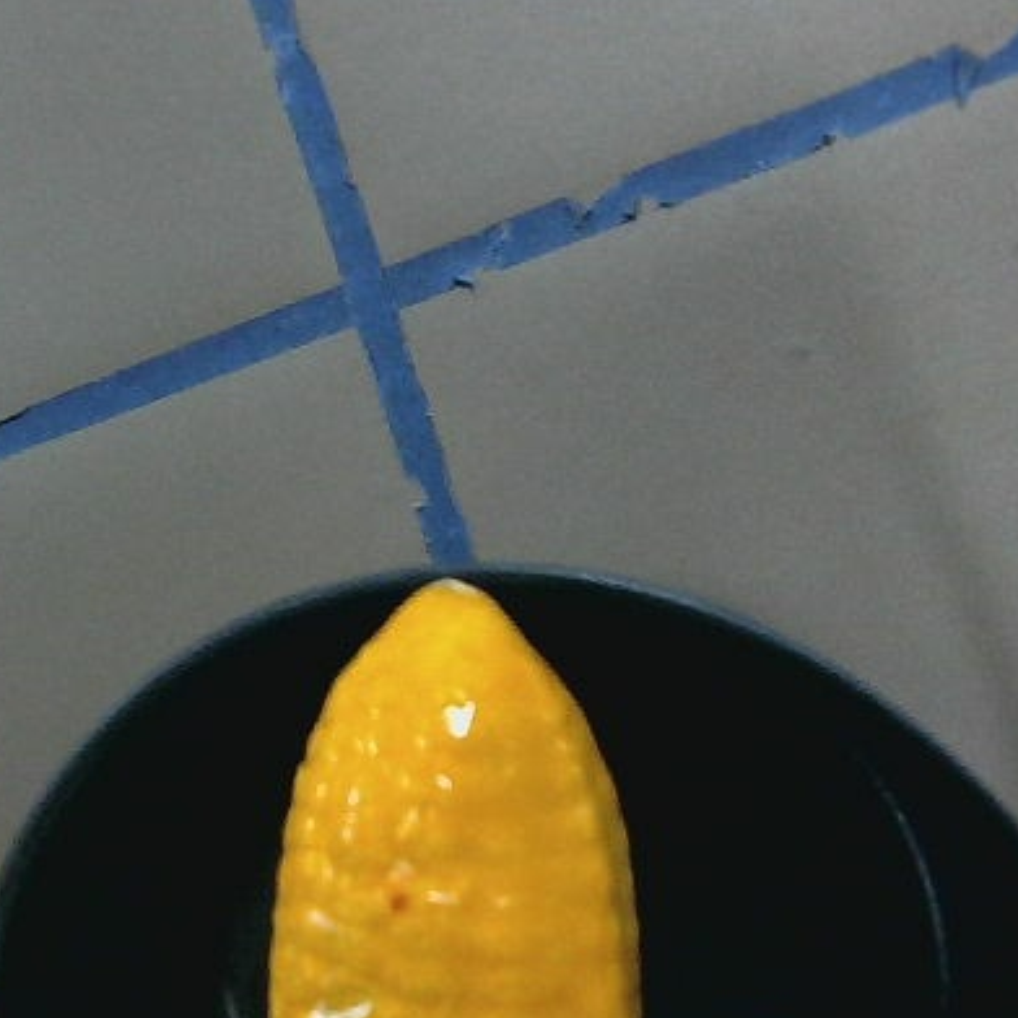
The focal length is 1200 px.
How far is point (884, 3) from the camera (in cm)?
24.0
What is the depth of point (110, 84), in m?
0.287
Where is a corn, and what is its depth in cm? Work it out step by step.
Position in the image: (455, 918)
Edges: (284, 846), (624, 846)
Size in the image = 624 - 284 = 340 px
Physical size: about 5.0 cm
Depth = focal length * physical size / size in the image = 1200 * 5.0 / 340 = 17.6 cm
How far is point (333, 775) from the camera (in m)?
0.178
